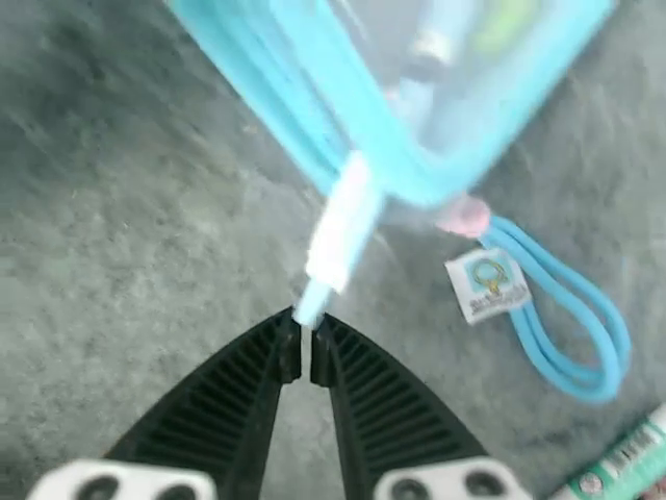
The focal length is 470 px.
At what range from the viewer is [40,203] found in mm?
172

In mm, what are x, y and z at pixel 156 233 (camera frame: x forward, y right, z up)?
(179, -71, 6)

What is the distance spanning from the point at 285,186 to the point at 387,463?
119 millimetres

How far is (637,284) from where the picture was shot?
207 mm

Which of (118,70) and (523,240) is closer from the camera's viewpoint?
(118,70)

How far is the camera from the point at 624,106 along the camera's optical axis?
190 mm

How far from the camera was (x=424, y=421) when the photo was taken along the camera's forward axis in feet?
0.299

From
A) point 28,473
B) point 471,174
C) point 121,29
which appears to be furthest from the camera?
point 28,473

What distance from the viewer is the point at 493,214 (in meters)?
0.193

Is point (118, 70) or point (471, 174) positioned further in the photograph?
point (118, 70)

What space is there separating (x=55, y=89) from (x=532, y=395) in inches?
8.93

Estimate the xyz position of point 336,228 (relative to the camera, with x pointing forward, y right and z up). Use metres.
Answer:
(0.117, -0.002, 0.005)

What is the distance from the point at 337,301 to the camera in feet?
0.632

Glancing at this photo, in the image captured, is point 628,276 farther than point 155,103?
Yes

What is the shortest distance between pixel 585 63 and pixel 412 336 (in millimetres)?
129

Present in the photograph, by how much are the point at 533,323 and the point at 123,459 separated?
0.173m

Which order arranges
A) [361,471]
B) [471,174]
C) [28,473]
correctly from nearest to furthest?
[361,471], [471,174], [28,473]

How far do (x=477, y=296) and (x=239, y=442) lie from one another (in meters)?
0.137

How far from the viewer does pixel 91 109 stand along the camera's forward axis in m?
0.168

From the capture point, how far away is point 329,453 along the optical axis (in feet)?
0.674

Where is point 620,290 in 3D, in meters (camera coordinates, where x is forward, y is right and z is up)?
(0.206, 0.122, -0.017)

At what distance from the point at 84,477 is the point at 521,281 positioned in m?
0.175

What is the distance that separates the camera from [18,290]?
17.8 centimetres
